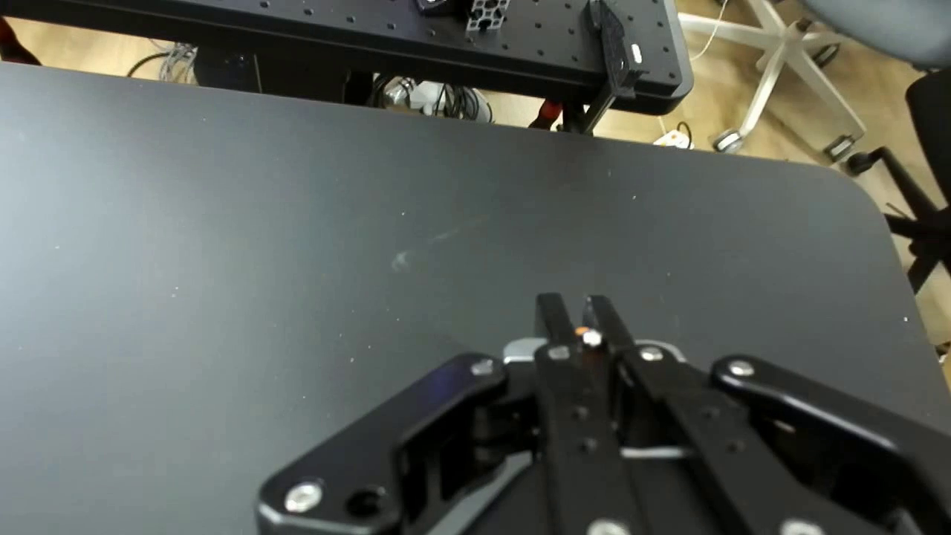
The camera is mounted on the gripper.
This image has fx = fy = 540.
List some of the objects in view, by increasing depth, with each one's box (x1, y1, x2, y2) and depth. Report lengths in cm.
black perforated metal table: [0, 0, 693, 114]; 44.8 cm
white swivel chair base: [679, 0, 866, 161]; 158.7 cm

